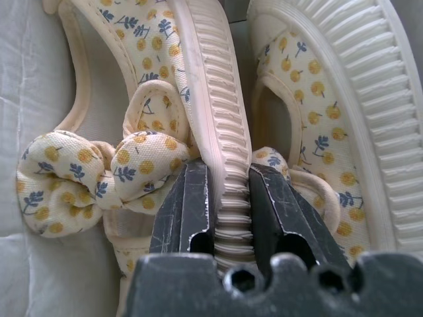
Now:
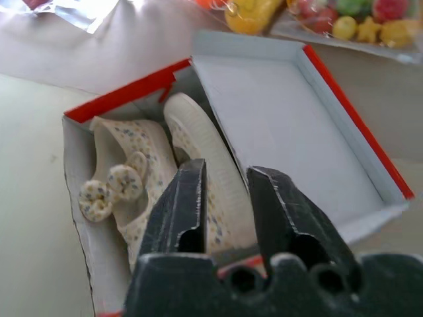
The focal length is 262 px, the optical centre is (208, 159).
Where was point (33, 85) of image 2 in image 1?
out of view
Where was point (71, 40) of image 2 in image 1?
out of view
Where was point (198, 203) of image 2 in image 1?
on the gripper
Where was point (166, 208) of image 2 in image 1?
on the gripper
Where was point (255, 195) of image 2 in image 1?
on the gripper
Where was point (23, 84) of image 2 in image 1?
out of view
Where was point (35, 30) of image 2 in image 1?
out of view
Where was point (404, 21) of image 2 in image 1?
out of view
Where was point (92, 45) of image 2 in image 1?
out of view
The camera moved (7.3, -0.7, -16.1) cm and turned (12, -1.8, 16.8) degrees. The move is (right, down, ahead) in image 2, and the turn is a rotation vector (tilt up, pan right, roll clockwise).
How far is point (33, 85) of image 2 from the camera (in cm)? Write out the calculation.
Same point in image 1: out of view, so can't triangulate
Depth by eye ≈ 37.2 cm
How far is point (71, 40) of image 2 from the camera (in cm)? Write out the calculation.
Same point in image 1: out of view, so can't triangulate
Depth by eye ≈ 39.0 cm
